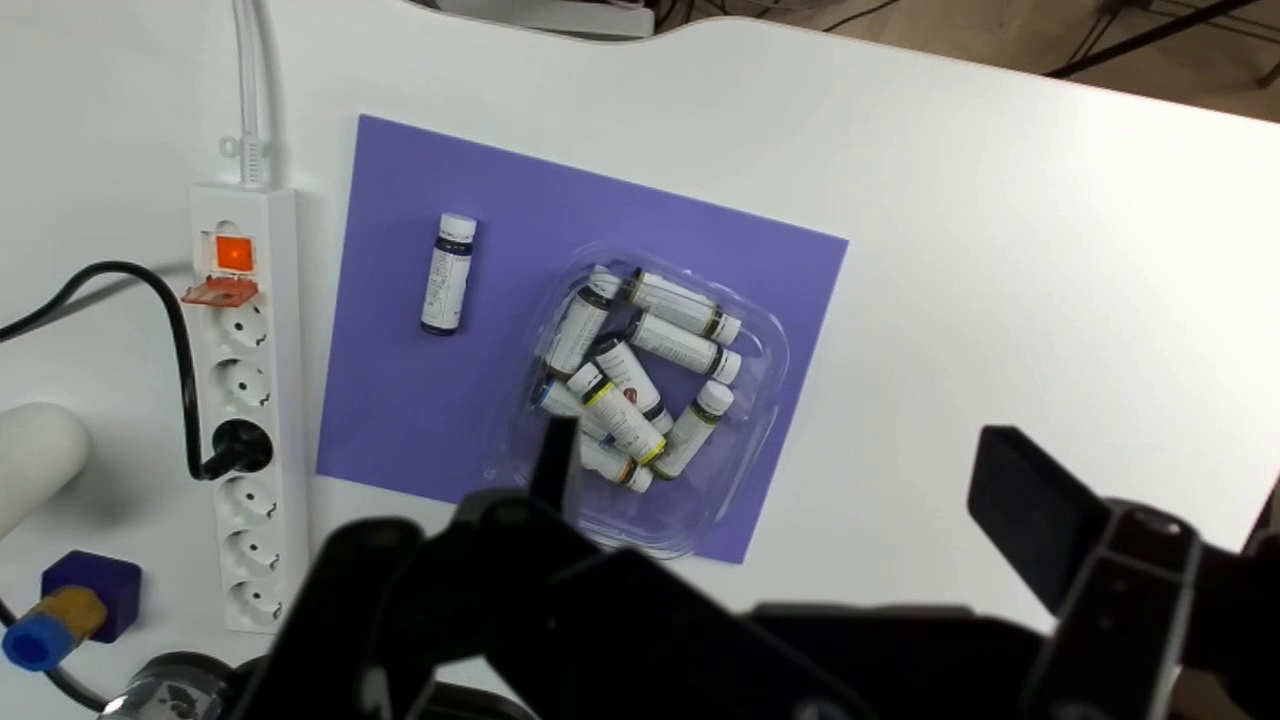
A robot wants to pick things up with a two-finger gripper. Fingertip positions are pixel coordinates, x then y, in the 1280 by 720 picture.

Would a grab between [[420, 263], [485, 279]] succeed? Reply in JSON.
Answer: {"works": true}

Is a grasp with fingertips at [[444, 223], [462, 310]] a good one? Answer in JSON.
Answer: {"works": false, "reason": "too_narrow"}

